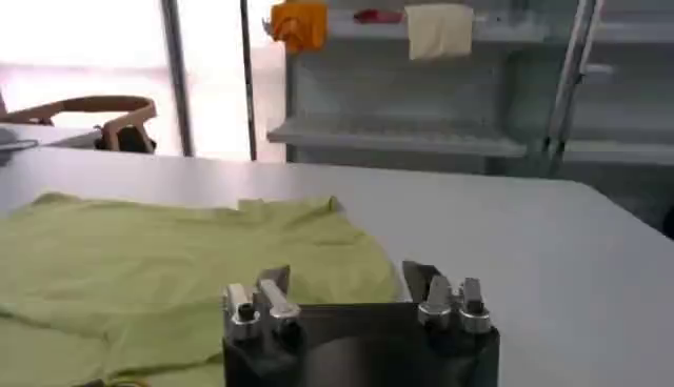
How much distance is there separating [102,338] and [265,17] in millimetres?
1218

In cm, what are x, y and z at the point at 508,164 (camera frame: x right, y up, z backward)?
(68.7, 14.7, -142.8)

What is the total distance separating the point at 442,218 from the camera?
50.6cm

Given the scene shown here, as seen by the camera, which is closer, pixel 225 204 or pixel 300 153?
pixel 225 204

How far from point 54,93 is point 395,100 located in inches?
79.48

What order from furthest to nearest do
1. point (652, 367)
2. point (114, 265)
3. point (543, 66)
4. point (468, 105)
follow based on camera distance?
1. point (468, 105)
2. point (543, 66)
3. point (114, 265)
4. point (652, 367)

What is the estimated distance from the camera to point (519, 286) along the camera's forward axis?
0.360 metres

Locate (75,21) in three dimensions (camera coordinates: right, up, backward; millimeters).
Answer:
(-1437, 967, -1866)

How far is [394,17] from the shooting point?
1197 mm

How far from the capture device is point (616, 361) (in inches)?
10.71

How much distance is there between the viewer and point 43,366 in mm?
255

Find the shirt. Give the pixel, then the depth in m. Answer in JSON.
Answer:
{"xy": [179, 273], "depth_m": 0.360}

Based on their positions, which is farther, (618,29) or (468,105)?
(468,105)

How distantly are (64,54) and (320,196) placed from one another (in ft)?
7.259

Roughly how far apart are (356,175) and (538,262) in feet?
1.167

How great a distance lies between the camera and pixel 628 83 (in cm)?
136.3

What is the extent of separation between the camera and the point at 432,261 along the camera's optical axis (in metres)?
0.400

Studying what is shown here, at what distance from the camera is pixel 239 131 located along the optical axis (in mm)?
1930
